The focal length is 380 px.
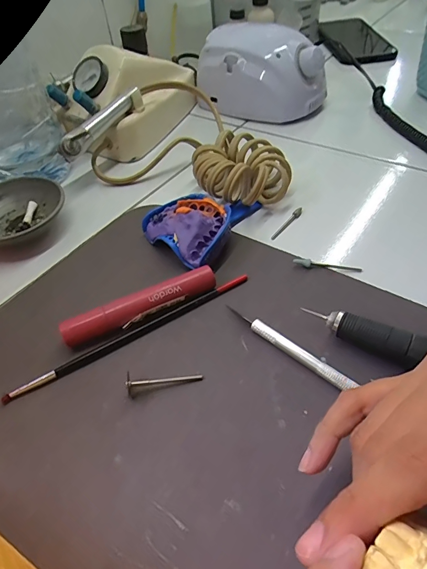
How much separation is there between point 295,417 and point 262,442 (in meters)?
0.023

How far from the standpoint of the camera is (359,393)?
16.5 cm

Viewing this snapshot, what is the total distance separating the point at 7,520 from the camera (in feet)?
0.597

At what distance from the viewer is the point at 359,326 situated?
0.217 meters

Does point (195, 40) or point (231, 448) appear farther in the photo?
point (195, 40)

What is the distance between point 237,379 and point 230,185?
0.163m

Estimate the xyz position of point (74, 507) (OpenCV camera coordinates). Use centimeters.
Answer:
(-6.8, 10.9, 18.5)

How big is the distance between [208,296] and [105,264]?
0.097 m

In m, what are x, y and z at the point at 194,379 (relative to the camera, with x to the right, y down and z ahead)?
(-0.011, 0.056, 0.225)

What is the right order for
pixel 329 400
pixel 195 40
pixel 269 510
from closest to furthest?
pixel 269 510
pixel 329 400
pixel 195 40

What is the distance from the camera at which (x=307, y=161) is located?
1.403ft

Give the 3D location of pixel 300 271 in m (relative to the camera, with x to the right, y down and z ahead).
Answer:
(0.064, -0.010, 0.279)

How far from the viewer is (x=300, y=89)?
1.370 ft

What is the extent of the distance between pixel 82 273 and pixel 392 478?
0.842ft

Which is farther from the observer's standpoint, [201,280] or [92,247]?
[92,247]

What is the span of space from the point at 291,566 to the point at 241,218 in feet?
0.793

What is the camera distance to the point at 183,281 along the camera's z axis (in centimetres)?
25.8

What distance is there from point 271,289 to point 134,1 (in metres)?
0.432

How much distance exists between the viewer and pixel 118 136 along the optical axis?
388 millimetres

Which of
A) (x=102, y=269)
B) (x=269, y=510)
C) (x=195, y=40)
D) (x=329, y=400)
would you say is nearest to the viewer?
(x=269, y=510)

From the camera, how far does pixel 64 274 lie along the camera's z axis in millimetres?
303

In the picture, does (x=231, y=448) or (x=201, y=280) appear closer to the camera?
(x=231, y=448)

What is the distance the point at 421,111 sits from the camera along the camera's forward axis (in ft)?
1.506
